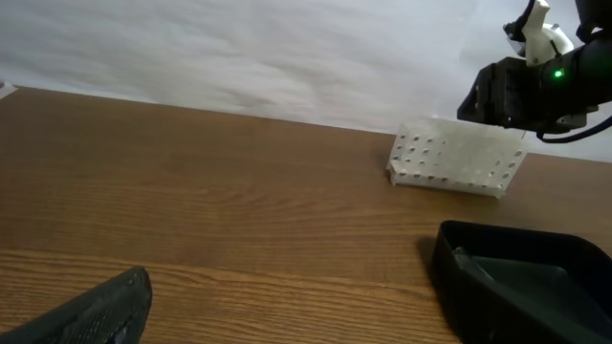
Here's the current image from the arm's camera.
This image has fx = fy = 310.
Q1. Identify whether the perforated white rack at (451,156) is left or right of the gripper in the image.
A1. Right.

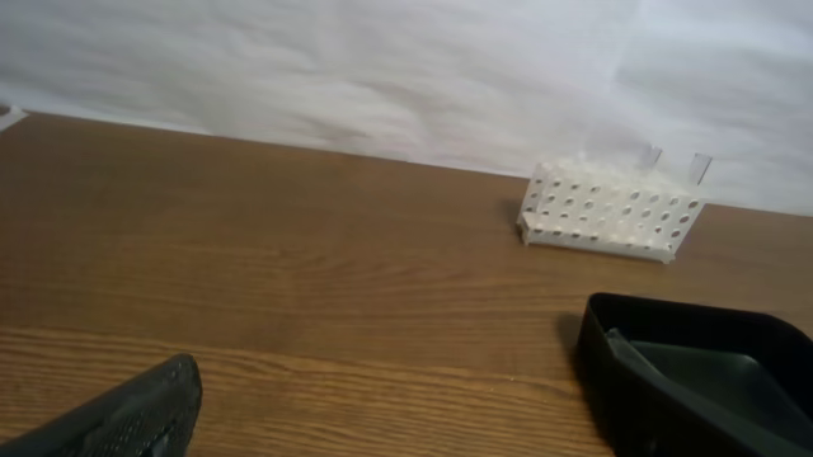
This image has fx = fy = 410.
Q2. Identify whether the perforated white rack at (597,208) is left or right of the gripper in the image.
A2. Right.

